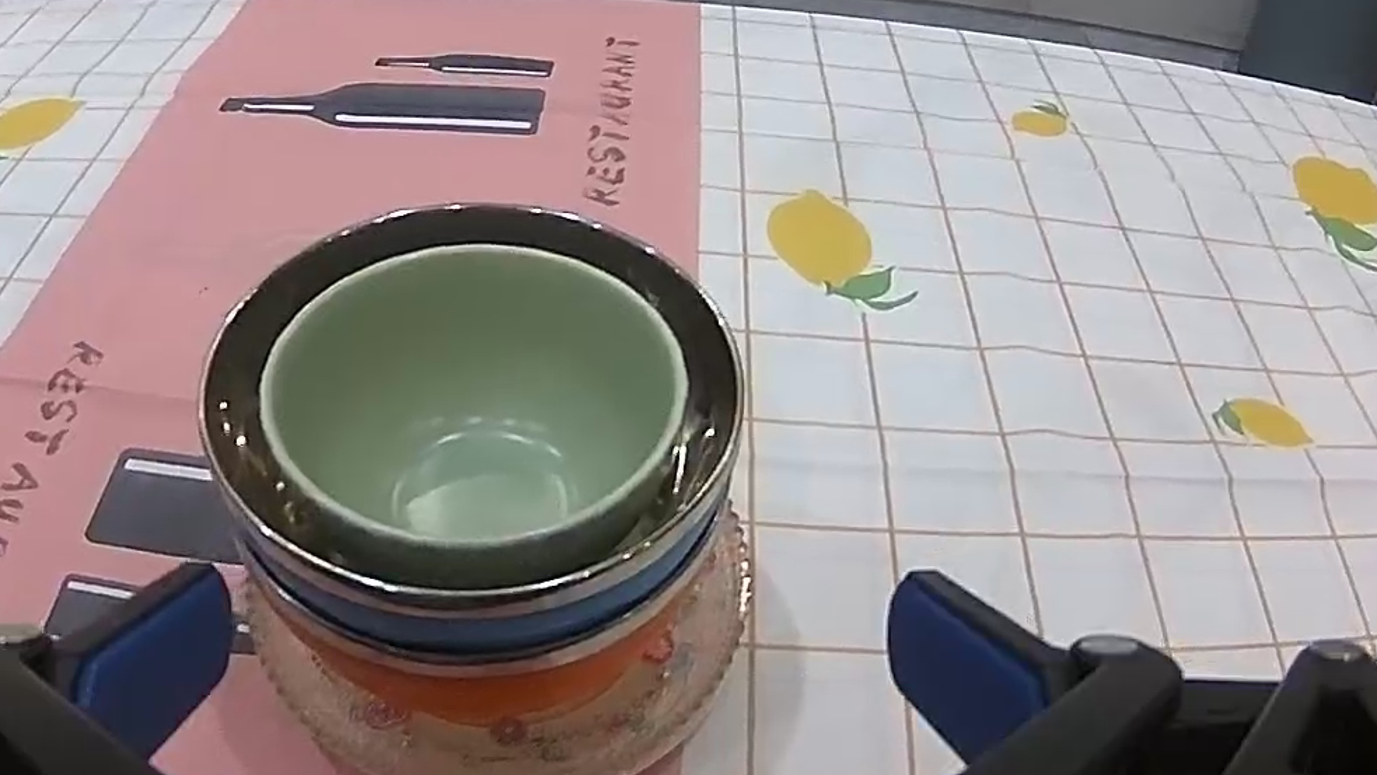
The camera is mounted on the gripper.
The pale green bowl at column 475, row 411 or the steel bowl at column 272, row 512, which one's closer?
The steel bowl
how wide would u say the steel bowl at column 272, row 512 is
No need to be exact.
5 inches
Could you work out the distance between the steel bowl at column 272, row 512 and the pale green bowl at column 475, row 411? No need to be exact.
3 inches
